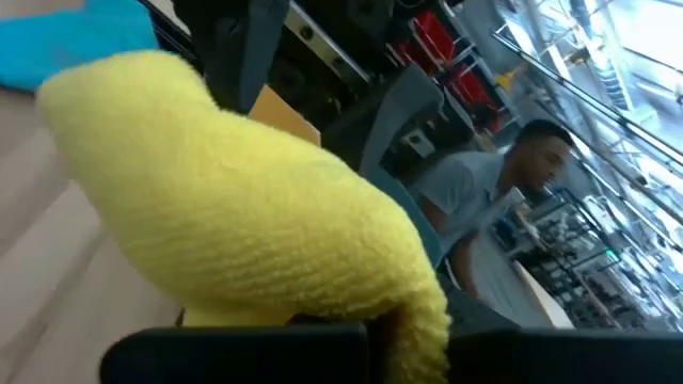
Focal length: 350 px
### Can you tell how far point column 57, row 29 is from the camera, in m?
0.37 m.

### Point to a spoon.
Can't see any spoon.

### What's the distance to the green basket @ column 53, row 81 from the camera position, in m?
No green basket visible.

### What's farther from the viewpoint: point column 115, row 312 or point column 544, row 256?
Point column 544, row 256.

